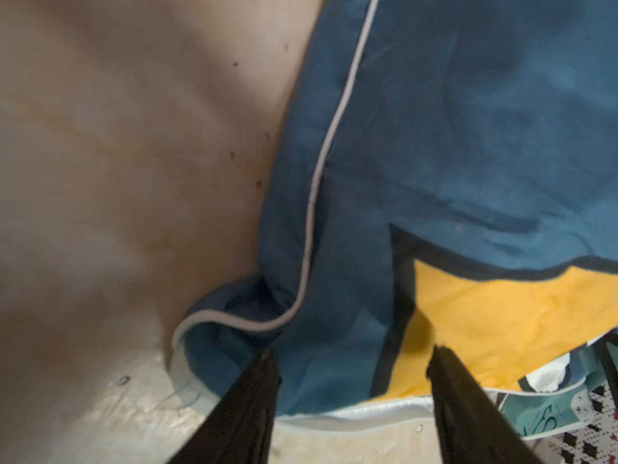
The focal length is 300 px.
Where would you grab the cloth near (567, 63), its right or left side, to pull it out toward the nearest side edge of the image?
right
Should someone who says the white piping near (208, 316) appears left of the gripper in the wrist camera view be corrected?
no
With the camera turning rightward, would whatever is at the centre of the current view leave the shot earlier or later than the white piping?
later
